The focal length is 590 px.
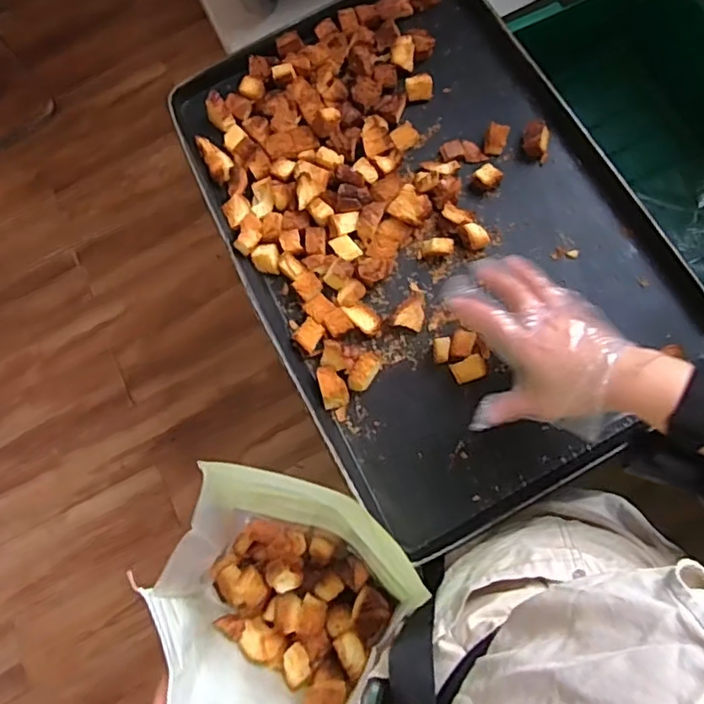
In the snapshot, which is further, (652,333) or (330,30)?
(330,30)

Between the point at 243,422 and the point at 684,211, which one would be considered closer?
the point at 684,211

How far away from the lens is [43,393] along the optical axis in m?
1.43

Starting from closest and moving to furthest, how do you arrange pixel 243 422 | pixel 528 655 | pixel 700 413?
pixel 528 655
pixel 700 413
pixel 243 422

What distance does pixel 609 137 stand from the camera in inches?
30.35

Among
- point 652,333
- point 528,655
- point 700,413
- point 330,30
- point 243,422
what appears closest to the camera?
point 528,655

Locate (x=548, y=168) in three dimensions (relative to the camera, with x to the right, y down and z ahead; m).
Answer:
(0.221, -0.209, 0.626)

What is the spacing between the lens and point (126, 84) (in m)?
1.56

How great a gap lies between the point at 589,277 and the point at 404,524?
0.31 m

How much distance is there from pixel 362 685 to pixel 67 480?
1158 millimetres

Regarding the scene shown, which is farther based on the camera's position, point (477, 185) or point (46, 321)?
point (46, 321)

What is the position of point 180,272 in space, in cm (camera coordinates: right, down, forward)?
(-43.7, -21.5, 150.5)

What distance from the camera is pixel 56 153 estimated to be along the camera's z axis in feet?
4.92

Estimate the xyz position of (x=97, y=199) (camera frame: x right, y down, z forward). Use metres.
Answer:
(-0.647, -0.399, 1.473)

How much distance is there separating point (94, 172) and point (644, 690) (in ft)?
5.16

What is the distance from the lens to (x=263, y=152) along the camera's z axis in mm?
648

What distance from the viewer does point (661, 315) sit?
1.927ft

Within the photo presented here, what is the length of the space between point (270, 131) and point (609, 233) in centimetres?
39.8

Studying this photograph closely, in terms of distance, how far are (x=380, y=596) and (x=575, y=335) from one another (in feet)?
1.02

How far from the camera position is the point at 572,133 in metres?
0.62

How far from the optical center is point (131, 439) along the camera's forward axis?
4.661ft

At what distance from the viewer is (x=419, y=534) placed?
58.4cm

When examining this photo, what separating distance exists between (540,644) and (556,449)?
25.7 centimetres
